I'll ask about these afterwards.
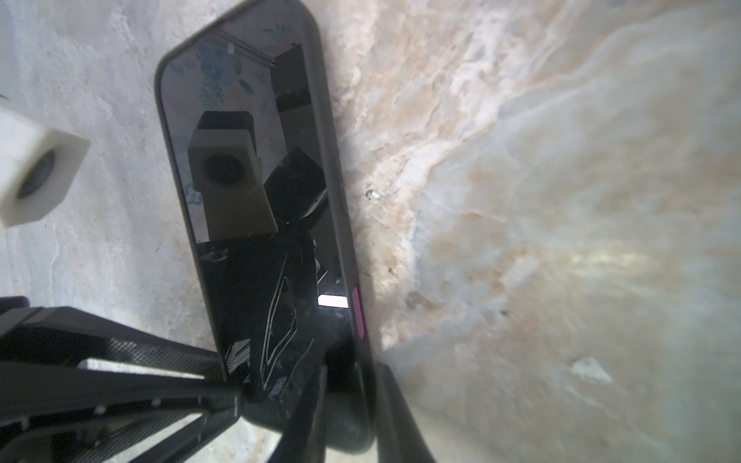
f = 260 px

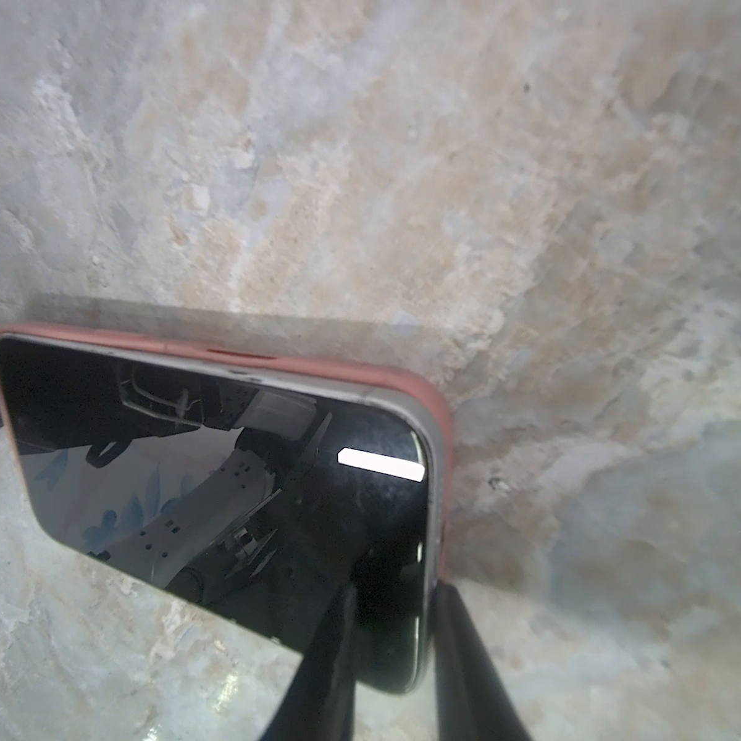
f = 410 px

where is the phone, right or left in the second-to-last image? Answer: left
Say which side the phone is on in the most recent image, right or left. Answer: left
